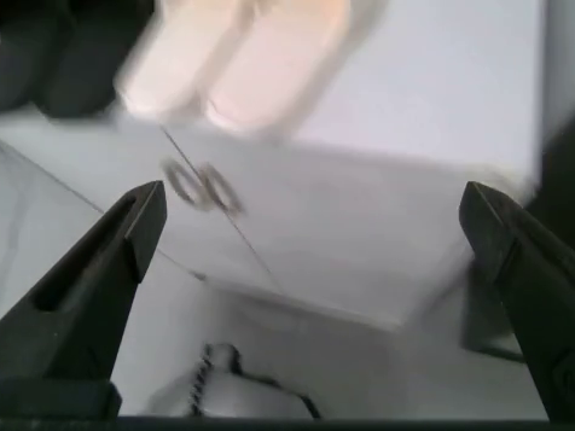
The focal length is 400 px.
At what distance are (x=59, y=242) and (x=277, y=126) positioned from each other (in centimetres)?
120.1

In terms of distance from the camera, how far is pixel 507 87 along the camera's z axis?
0.295 meters

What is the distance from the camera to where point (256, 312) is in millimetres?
1090

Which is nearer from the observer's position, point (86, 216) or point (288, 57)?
point (288, 57)

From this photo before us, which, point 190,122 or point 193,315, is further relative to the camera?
point 193,315

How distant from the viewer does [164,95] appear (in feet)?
1.074

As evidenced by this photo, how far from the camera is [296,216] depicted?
45.5cm

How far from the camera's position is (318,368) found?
102.6 cm

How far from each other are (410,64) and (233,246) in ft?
1.488

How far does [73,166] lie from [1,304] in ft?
3.399

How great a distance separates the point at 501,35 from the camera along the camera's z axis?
314 mm

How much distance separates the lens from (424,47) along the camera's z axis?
1.045 feet

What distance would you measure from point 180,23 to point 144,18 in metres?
0.034

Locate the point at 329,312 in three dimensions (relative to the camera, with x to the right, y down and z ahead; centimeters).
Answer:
(11.0, 25.9, 105.7)

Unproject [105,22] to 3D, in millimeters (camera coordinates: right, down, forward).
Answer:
(-166, -176, 352)

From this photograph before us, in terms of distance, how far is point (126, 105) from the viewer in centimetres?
33.2

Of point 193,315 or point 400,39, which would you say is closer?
point 400,39

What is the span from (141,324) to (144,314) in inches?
1.10

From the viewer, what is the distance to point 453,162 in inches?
11.02

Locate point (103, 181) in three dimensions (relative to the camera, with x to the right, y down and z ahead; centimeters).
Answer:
(-24.7, -4.6, 52.2)

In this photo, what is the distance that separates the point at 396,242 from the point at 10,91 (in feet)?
1.328
